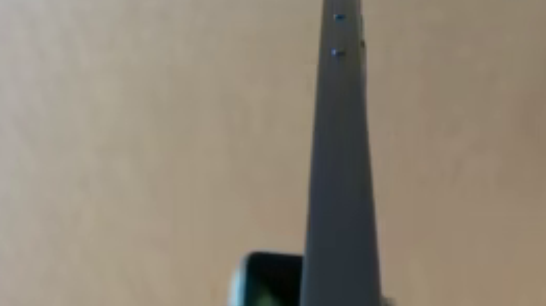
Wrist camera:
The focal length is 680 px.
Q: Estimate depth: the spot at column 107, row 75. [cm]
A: The spot at column 107, row 75 sits about 52.8cm away.
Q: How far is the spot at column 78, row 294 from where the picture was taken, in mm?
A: 736mm.
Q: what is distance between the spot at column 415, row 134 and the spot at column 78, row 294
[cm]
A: About 40.0cm.
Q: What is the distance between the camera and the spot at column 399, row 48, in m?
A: The camera is 0.503m from the spot at column 399, row 48.
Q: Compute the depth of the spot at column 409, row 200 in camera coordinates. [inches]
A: 24.6in.
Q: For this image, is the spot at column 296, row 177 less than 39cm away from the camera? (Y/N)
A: N
